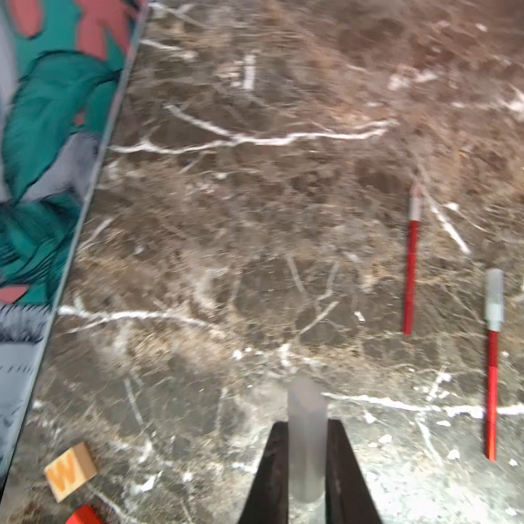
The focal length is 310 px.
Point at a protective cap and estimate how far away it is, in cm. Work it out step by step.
Pixel: (306, 413)
Opposite edges: (288, 440), (326, 439)
Span in the image = √((326 - 288)² + (440 - 439)²) = 38 px
Actual span ≈ 1.0 cm
Distance = focal length × actual span / span in the image = 310 × 1.0 / 38 = 8.2 cm
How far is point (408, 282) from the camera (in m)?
0.268
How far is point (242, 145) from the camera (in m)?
0.308
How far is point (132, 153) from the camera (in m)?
0.319
